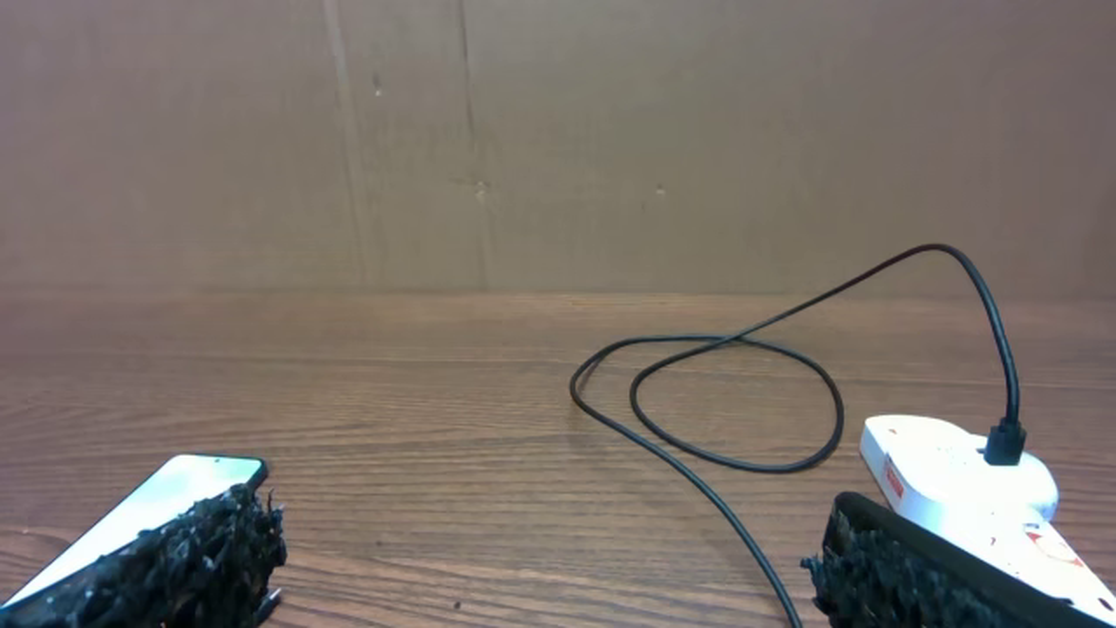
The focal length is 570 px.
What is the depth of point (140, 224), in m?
0.68
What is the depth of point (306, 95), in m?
0.58
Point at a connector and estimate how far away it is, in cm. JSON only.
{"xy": [1008, 435], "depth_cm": 29.5}
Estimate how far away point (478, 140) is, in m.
0.58
